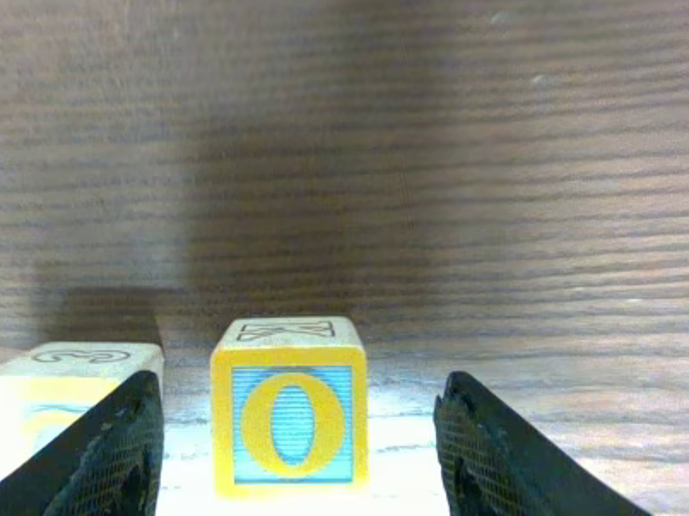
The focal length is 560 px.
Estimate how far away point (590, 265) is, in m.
0.134
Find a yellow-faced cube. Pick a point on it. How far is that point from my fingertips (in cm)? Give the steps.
Where the fingertips would meet: pixel (289, 405), depth ≈ 9.5 cm
Yellow-faced cube: pixel (288, 363), depth ≈ 10.1 cm
Ahead = object depth - fingertip depth = 10.1 - 9.5 = 0.6 cm
Right of the fingertips ≈ 0.0 cm
Down from the fingertips ≈ -0.6 cm
Total distance = √(ahead² + right² + down²) = √(0.6² + 0.0² + (-0.6)²) = 0.8 cm
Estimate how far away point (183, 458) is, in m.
0.135
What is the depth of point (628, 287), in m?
0.134
